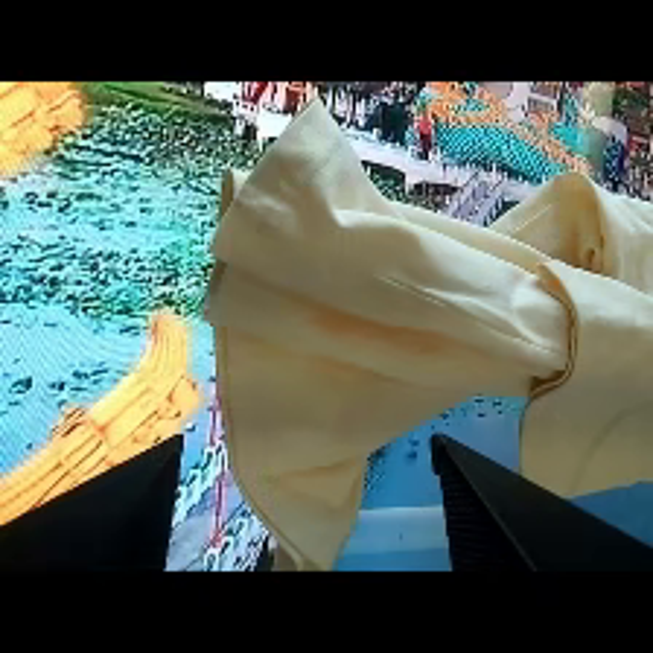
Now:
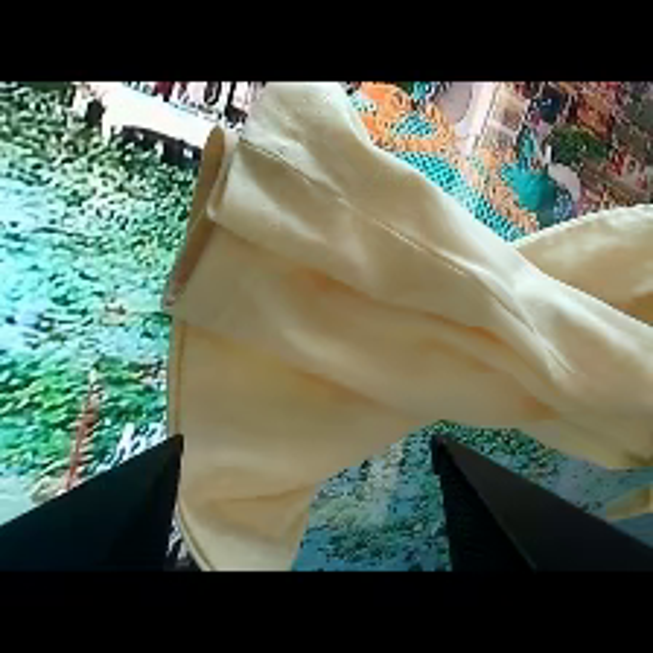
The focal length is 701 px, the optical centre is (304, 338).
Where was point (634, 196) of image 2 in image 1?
out of view
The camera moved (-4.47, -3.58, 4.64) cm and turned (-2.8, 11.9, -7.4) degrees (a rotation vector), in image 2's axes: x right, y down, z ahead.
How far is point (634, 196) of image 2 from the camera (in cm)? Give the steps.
Match in image 1: out of view, so can't triangulate
Depth ≈ 42.3 cm
